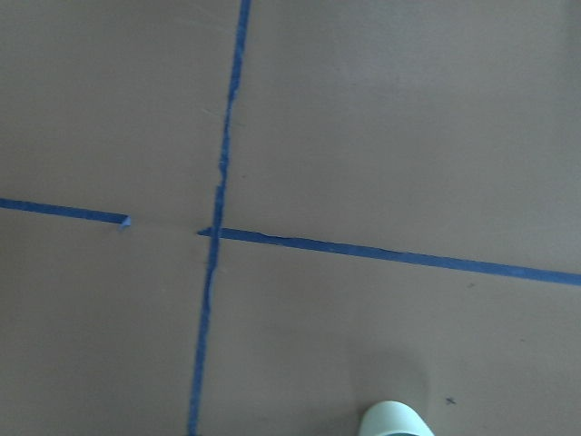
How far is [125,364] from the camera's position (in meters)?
0.42

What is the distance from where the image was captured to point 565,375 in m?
0.37

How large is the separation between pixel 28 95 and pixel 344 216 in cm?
35.3

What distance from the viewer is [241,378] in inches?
15.95

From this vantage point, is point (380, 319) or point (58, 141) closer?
point (380, 319)

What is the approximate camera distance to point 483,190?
1.260 ft

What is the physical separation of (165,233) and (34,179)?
0.15 m

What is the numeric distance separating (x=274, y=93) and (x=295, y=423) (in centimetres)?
31.8

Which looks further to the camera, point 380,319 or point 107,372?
point 107,372

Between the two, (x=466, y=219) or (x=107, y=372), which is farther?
(x=107, y=372)

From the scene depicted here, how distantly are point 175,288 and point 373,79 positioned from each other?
0.916 ft

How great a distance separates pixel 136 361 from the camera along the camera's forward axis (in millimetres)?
418

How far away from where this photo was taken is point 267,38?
41.2cm

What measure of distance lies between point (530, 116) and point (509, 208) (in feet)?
0.28

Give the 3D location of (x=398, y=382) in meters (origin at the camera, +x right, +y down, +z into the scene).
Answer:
(0.098, 0.154, 0.388)

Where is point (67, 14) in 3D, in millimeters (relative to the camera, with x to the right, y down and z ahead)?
(-235, -211, 438)

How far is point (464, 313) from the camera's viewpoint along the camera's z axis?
38.2cm

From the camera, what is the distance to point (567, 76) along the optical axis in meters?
0.38

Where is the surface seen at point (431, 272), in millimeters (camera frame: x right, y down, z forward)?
(129, 51, 387)

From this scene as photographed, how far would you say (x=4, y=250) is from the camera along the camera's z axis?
43.8 cm

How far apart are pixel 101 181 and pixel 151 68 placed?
0.411 feet
